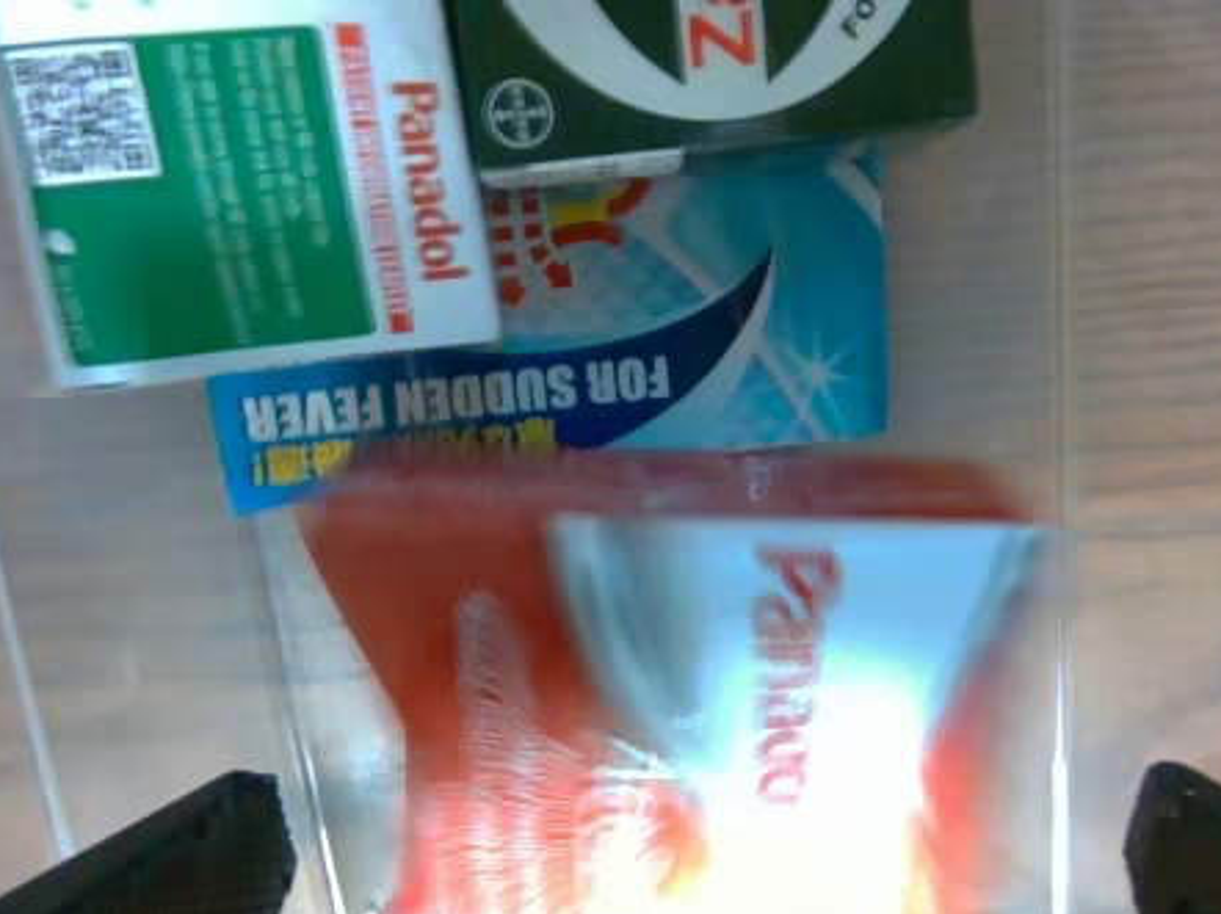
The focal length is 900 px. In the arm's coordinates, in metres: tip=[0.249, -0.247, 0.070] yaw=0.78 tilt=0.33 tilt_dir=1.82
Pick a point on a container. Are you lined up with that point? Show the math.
Container: at (75, 650)
Going straight down, the gripper lands at: (609, 600)
Error right in the picture: about -0.098 m
Error up in the picture: about -0.007 m
Picture right, in the arm's axes = (cos(yaw), sin(yaw)) = (cos(0.78), sin(0.78)) = (0.711, 0.703)
Picture up, in the arm's axes = (-sin(yaw), cos(yaw)) = (-0.703, 0.711)
Move = error right * picture right + error up * picture up = -0.098 * (0.711, 0.703) + (-0.007) * (-0.703, 0.711) = (-0.065, -0.074) m
Target = tip + move = (0.249, -0.247) + (-0.065, -0.074) = (0.184, -0.321) m
Distance to move = sqrt((-0.065)^2 + (-0.074)^2) = 0.098 m
Lined up (within 0.02 m)? 0.098 >= 0.02, so no
